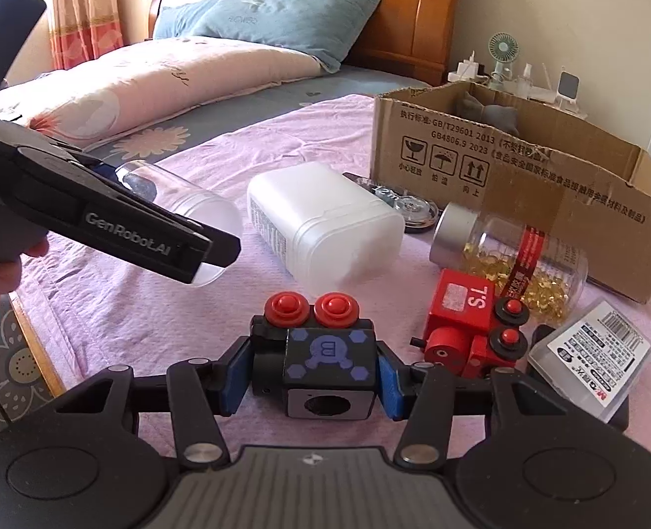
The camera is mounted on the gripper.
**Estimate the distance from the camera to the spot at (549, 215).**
~21.7 centimetres

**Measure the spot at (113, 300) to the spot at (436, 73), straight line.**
~117.1 centimetres

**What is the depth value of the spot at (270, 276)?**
~21.3 centimetres

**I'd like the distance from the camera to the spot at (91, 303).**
~18.3 centimetres

